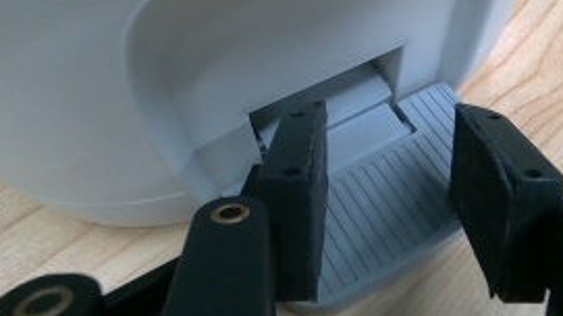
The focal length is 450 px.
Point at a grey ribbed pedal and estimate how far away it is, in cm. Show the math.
Pixel: (391, 219)
Opposite edges: (342, 171), (427, 253)
Apparent span = sqrt((427 - 342)**2 + (253 - 171)**2) = 118 px
Actual span ~ 2.5 cm
Depth = focal length * actual span / apparent span = 450 * 2.5 / 118 = 9.5 cm
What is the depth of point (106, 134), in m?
0.075
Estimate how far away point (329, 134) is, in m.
0.107
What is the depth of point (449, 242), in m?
0.097
